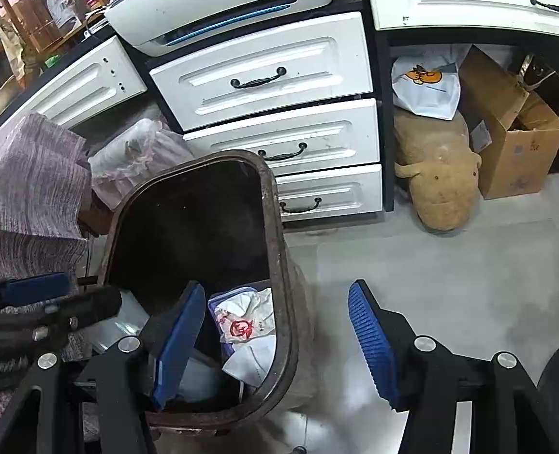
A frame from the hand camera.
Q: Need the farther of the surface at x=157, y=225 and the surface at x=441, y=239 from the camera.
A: The surface at x=441, y=239.
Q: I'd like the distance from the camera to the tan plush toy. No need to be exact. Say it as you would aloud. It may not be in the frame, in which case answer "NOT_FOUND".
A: Sixty-four centimetres.
